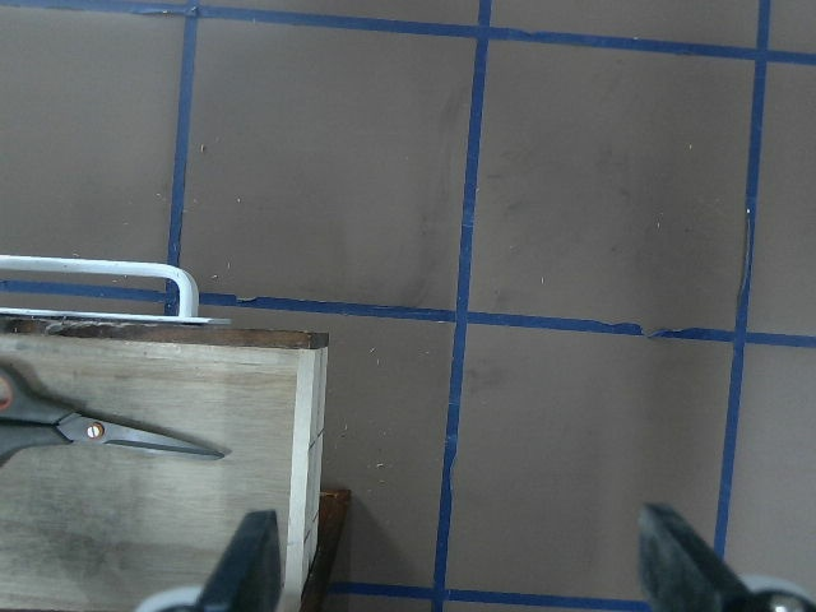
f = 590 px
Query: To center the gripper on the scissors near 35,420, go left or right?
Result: Left
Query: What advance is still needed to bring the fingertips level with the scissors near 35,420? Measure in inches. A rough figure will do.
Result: 8 in
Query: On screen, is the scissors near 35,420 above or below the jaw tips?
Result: Above
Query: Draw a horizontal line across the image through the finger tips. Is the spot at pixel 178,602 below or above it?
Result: Below
